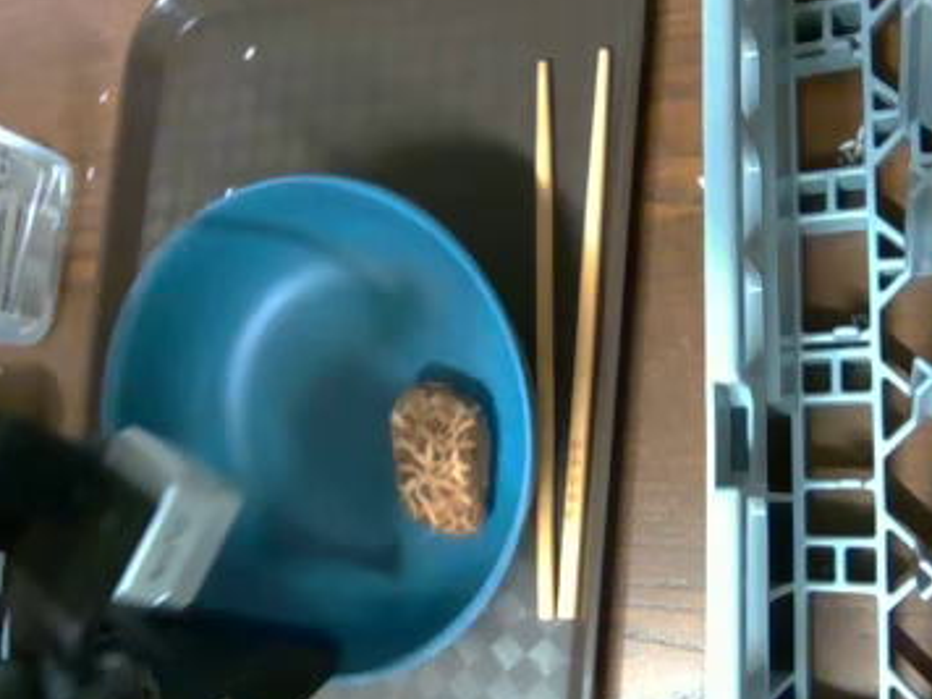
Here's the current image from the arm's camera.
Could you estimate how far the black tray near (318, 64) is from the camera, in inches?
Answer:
Estimated at 17.0 inches.
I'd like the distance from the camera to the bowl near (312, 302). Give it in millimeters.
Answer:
I'd estimate 387 millimeters.
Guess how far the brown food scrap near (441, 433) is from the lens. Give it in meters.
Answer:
It's roughly 0.341 meters from the lens.
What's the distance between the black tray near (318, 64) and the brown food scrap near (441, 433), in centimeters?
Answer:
I'd say 22.0 centimeters.
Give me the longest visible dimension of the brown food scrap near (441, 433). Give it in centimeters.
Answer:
Probably 6.0 centimeters.
